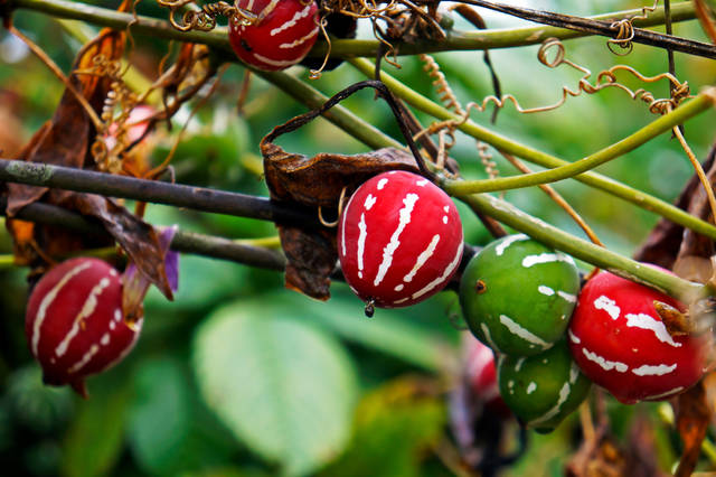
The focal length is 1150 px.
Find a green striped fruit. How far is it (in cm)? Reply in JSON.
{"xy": [519, 295], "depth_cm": 17.5}
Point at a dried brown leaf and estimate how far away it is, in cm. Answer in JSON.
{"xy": [316, 194], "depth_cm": 17.2}
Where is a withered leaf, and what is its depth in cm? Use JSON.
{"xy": [68, 121], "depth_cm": 19.9}
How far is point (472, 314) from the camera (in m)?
0.178
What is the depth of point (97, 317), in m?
0.195
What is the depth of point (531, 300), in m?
0.174
